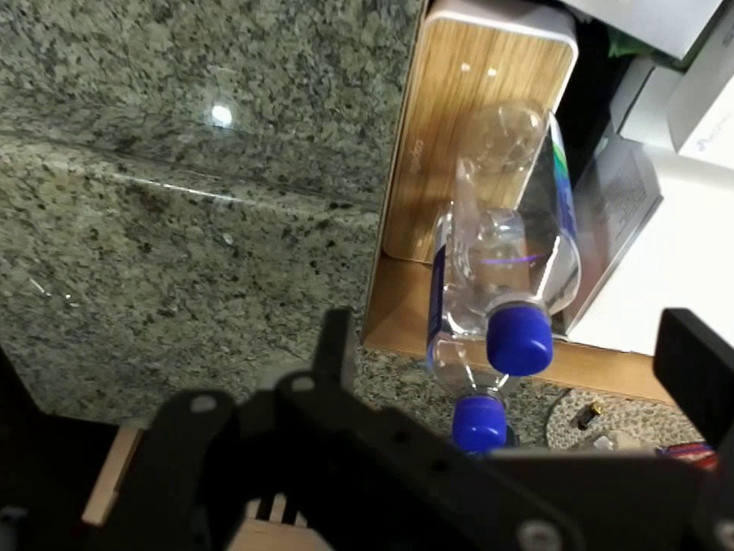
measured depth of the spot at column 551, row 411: 70 centimetres.
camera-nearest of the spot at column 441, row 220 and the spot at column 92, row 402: The spot at column 441, row 220.
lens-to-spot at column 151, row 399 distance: 81 centimetres.
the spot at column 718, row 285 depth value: 37 centimetres.
